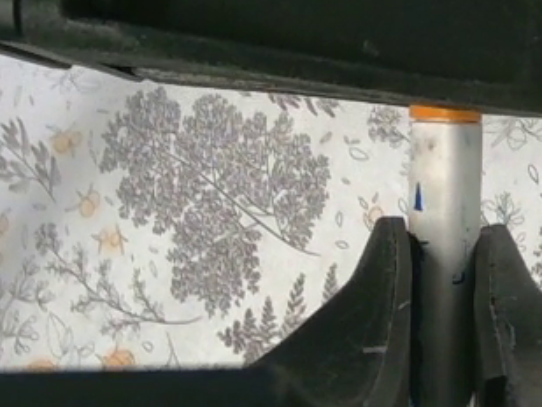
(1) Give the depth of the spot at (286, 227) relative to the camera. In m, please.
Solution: 0.378 meters
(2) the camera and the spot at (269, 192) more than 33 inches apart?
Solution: nope
